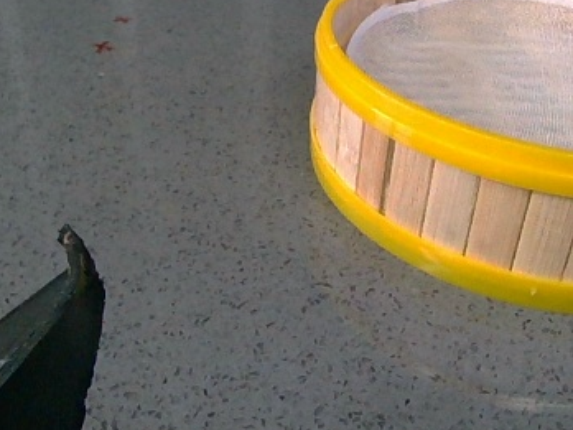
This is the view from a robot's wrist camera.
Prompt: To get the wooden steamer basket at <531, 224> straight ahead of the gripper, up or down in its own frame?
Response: Down.

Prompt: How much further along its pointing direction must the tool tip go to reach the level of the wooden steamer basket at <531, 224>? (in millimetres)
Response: 101 mm.

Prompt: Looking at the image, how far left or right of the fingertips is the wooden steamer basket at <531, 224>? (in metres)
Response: Right 0.065 m.

